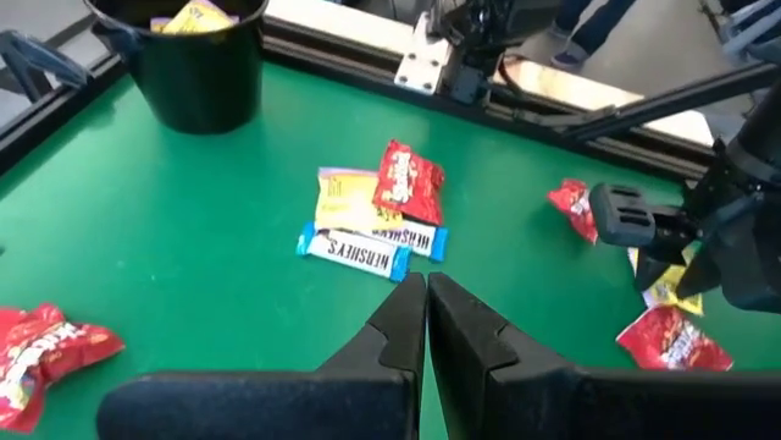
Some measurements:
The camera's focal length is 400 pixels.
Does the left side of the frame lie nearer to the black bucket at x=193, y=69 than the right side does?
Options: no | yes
yes
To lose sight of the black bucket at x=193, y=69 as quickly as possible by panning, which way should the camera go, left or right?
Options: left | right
right
